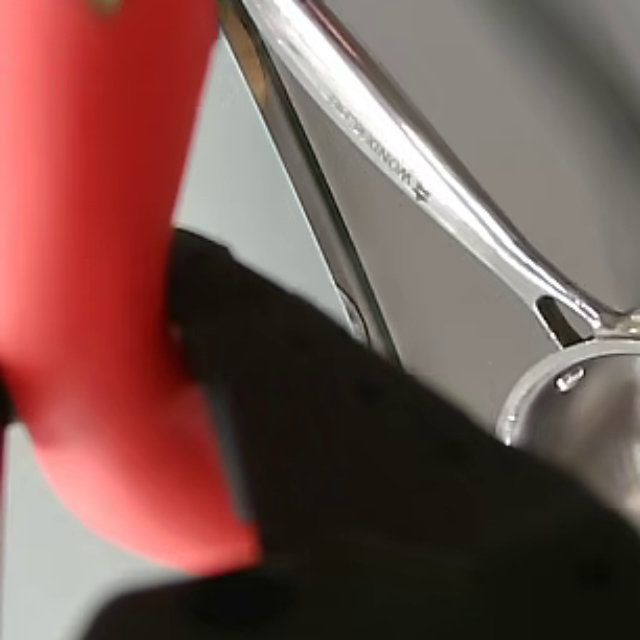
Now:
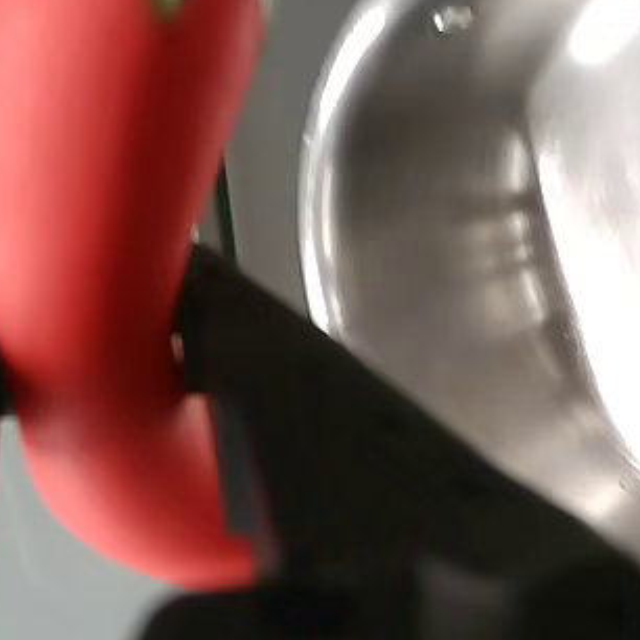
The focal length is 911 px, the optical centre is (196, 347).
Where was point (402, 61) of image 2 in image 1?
[549, 412]
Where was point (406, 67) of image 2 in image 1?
[553, 414]
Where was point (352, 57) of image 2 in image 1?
[516, 421]
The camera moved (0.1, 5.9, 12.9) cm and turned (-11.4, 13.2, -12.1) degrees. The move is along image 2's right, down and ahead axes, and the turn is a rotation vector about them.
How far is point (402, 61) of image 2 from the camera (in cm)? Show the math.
Same point in image 1: (549, 412)
Lens distortion: too large to triangulate
Estimated depth ≈ 24.4 cm
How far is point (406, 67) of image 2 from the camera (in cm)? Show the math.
Same point in image 1: (553, 414)
Lens distortion: too large to triangulate
Estimated depth ≈ 24.7 cm
